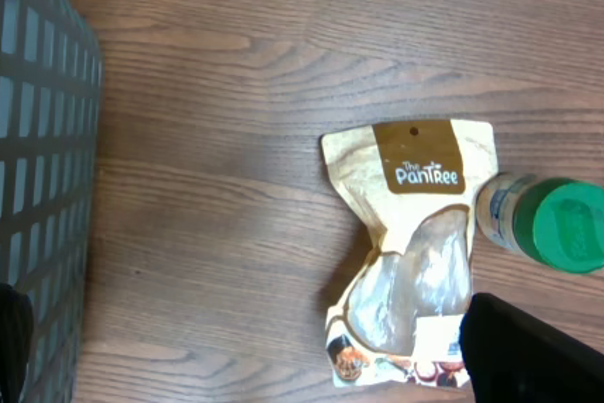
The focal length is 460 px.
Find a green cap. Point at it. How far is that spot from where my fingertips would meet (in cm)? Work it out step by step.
Where the fingertips would meet: pixel (238, 312), depth ≈ 9.5 cm
Green cap: pixel (570, 217), depth ≈ 32.0 cm
Forward = object depth - fingertip depth = 32.0 - 9.5 = 22.5 cm
Right of the fingertips ≈ 23.3 cm
Down from the fingertips ≈ 1.4 cm
Straight-line distance = √(forward² + right² + down²) = √(22.5² + 23.3² + 1.4²) = 32.4 cm
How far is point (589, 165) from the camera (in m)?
0.40
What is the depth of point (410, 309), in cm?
36.6
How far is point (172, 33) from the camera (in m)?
0.41
